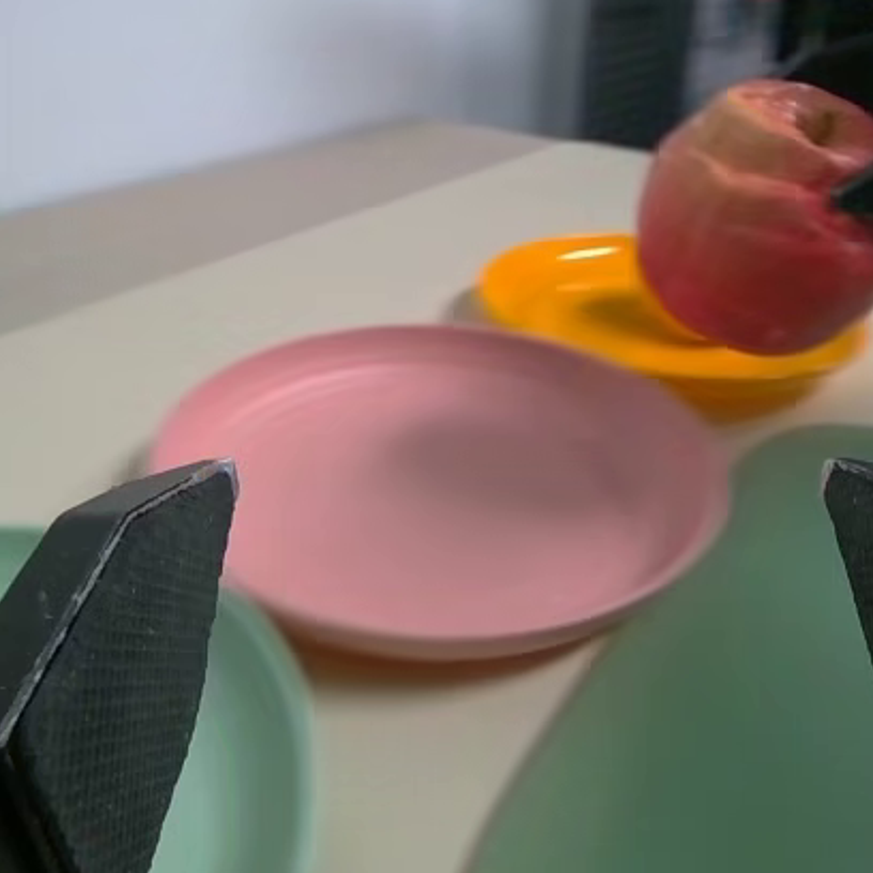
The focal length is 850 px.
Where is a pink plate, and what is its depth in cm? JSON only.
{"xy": [465, 493], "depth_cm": 29.7}
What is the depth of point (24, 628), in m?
0.06
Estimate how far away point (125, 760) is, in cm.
7.0
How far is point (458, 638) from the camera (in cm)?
21.3
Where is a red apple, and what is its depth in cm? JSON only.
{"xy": [749, 257], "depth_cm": 22.5}
